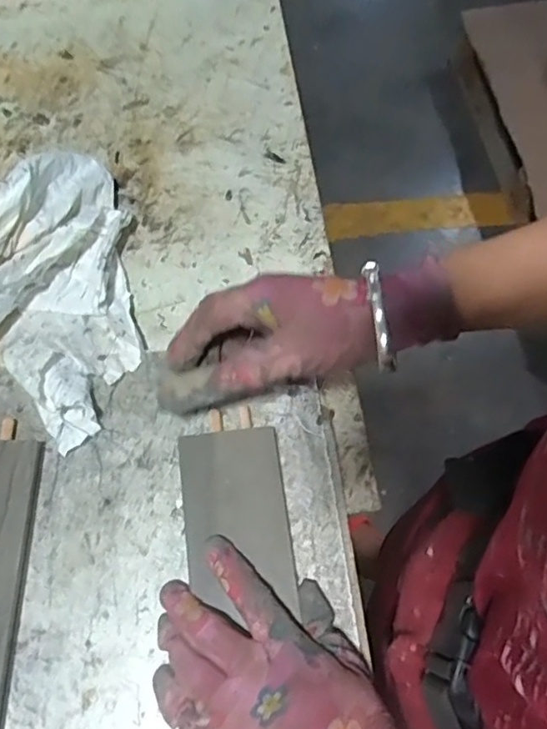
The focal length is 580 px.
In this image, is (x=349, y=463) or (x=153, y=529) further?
(x=349, y=463)

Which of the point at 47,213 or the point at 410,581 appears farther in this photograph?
the point at 47,213

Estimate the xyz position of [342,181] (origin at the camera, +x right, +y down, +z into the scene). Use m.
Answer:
(0.210, -0.568, 1.903)

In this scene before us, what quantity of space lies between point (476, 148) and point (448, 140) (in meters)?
0.086

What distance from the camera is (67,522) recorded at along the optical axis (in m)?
0.380

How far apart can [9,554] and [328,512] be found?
8.27 inches

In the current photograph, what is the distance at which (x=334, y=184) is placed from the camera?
1896 mm

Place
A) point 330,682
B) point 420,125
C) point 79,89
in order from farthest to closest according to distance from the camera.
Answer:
point 420,125, point 79,89, point 330,682

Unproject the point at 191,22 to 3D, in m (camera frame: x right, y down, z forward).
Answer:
(-0.089, -0.361, 0.642)

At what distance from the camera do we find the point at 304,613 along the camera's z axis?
1.134 ft

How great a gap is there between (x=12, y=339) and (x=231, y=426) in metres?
0.190

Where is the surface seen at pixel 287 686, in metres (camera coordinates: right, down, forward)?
(0.007, 0.170, 0.299)

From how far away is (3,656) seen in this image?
1.085 ft

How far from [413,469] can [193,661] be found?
1378 mm

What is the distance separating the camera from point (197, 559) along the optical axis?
0.359m

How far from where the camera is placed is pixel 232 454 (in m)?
0.390

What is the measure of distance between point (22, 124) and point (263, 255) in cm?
27.9

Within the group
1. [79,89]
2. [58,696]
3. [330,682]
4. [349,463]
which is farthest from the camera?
[79,89]

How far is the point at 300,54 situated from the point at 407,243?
90.4 centimetres

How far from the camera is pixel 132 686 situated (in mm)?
338

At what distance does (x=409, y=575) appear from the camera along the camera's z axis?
344mm

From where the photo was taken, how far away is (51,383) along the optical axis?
401mm

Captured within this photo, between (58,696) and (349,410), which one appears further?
(349,410)
